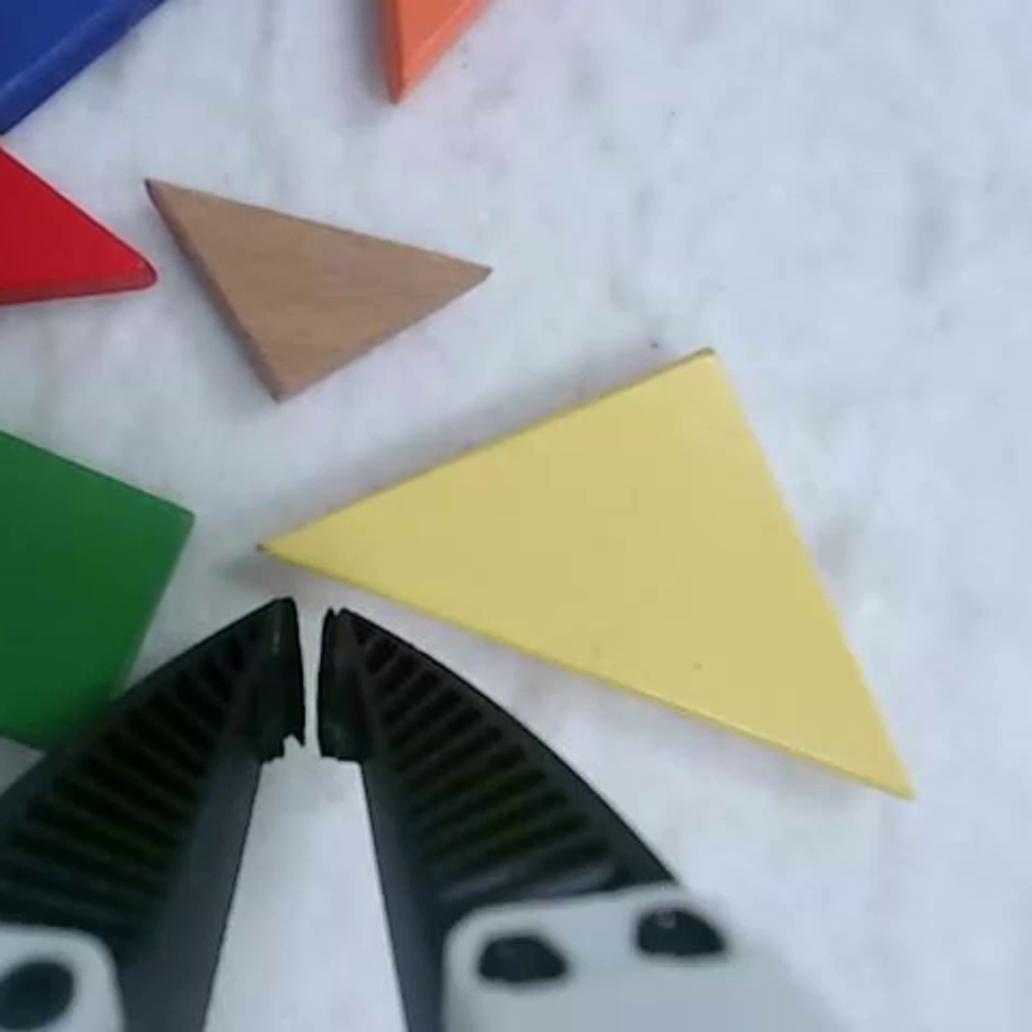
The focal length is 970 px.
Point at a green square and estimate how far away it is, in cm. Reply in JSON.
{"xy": [5, 577], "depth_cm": 12.1}
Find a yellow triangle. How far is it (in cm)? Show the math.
Location: (628, 560)
Edges: (586, 673), (710, 351)
Apparent span = sqrt((710 - 586)^2 + (673 - 351)^2) = 345 px
Real span: about 4.9 cm
Depth = focal length * real span / apparent span = 970 * 4.9 / 345 = 13.8 cm
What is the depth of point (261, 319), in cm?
13.3
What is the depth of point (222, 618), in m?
0.13
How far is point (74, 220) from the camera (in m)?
0.13
